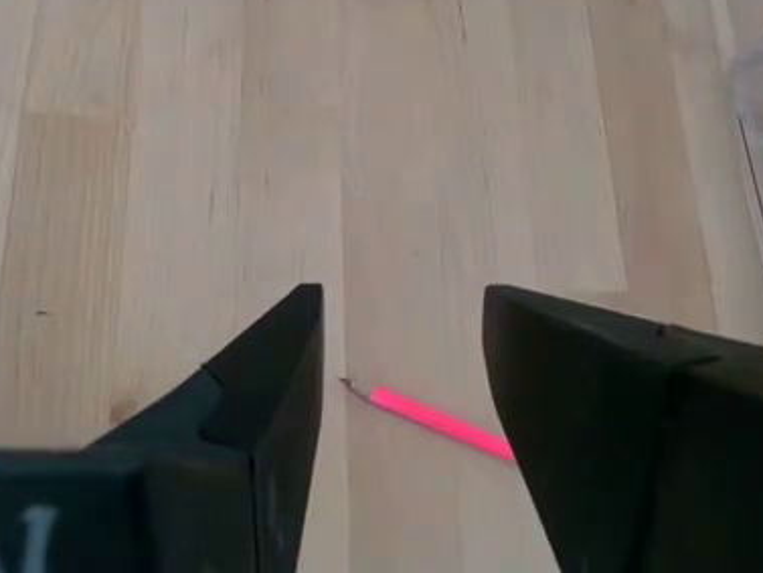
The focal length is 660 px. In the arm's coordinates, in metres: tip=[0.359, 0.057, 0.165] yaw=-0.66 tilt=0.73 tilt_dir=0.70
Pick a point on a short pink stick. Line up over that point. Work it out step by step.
Short pink stick: pixel (440, 424)
Spot straight below the gripper: (280, 399)
Error right in the image ~ 0.069 m
Error up in the image ~ -0.009 m
Image right, in the arm's axes = (cos(yaw), sin(yaw)) = (cos(-0.66), sin(-0.66)) = (0.790, -0.613)
Image up, in the arm's axes = (-sin(yaw), cos(yaw)) = (0.613, 0.790)
Move = error right * image right + error up * image up = 0.069 * (0.790, -0.613) + (-0.009) * (0.613, 0.790) = (0.049, -0.049) m
Target = tip + move = (0.359, 0.057) + (0.049, -0.049) = (0.408, 0.008) m
Distance to move = sqrt(0.049**2 + (-0.049)**2) = 0.069 m
Lined up before the move (within 0.02 m)? 0.069 >= 0.02, so no
